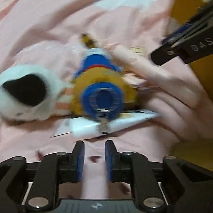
(1) How far would I have to move to get from the black ear at pixel [24, 91] to the white tube at pixel [95, 127] in a straight line in centimetres? Leave out the unit.
Solution: 9.0
(2) How far would I have to move to get from the small gold box at pixel [195, 149] to the blue-and-yellow plush at pixel [98, 86] in a straight line in centimetres? Leave out the unit.
Solution: 15.9
(3) How far would I have to move to get from pixel [19, 41] to pixel [50, 181] in a straight line in centimetres? Leave out the unit.
Solution: 27.6
(4) How far would I have to move to get from pixel [205, 162] to pixel [12, 43] in a straight line in centimetres? Leave out the unit.
Solution: 33.9
(5) How far would I have to move to get from pixel [10, 25] to pixel [63, 3] in a straight line in centimetres? Leave out the unit.
Solution: 10.7
